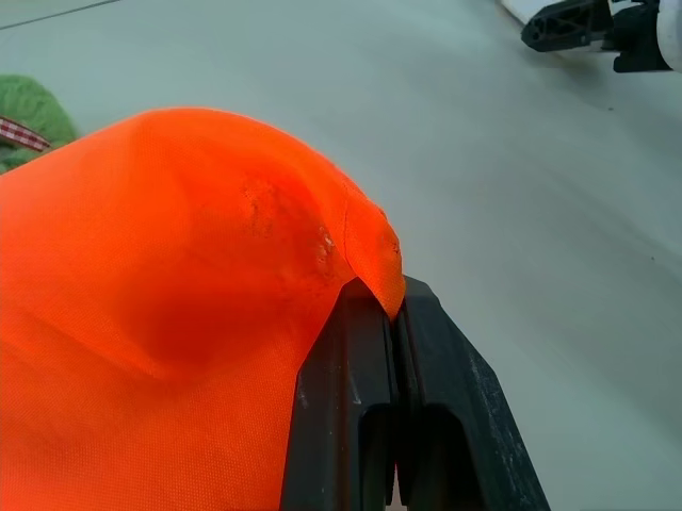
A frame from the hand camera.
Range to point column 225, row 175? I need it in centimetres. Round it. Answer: 10
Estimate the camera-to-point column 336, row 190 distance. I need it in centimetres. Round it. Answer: 8
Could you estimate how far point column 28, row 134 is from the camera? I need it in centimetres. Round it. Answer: 16
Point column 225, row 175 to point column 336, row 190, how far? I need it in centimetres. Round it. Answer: 3
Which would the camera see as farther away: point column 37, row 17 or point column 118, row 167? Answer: point column 37, row 17
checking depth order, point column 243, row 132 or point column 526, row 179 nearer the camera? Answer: point column 243, row 132
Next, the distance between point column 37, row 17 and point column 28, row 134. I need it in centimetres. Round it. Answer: 14
